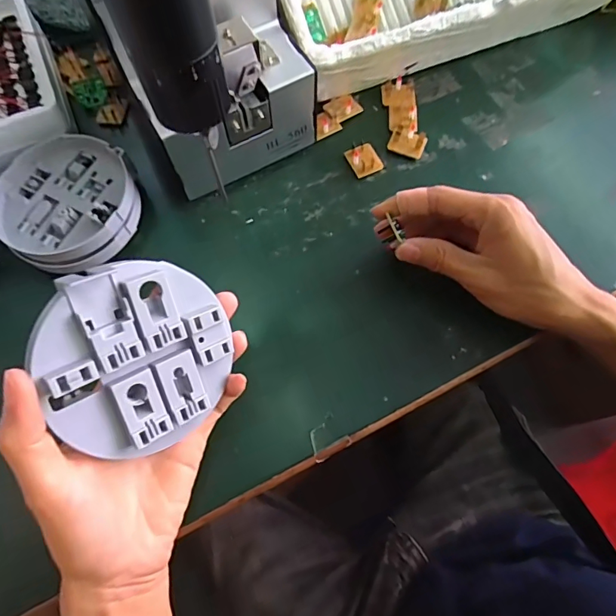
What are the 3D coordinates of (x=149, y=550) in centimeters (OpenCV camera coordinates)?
(-8.8, 13.5, 24.7)

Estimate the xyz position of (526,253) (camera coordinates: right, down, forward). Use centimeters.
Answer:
(13.7, -3.4, 27.8)

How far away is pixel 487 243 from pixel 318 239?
130 mm

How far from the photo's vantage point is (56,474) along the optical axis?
20.8 centimetres

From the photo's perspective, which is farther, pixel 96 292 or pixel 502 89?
pixel 502 89

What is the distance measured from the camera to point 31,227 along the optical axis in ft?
1.109

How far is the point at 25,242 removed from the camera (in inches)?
13.09

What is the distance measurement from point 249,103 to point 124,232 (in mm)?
135

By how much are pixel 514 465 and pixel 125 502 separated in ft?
1.355

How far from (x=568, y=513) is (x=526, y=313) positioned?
0.267 metres

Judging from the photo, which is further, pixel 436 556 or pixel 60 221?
pixel 436 556

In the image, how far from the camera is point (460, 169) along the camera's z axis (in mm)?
382

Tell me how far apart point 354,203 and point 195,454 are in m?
0.229

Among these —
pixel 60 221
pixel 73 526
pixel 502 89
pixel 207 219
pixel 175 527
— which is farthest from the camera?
pixel 502 89

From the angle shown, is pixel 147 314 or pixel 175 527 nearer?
pixel 147 314

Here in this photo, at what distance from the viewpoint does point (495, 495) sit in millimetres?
475

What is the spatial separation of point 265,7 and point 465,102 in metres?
0.197

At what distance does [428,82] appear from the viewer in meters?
0.418

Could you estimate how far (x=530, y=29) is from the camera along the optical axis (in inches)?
16.58

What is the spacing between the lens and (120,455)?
231 millimetres

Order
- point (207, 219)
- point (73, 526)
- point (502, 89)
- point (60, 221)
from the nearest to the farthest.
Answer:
point (73, 526), point (60, 221), point (207, 219), point (502, 89)

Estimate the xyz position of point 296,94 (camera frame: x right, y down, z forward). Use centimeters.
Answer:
(-0.9, -16.2, 33.5)

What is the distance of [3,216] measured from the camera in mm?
341
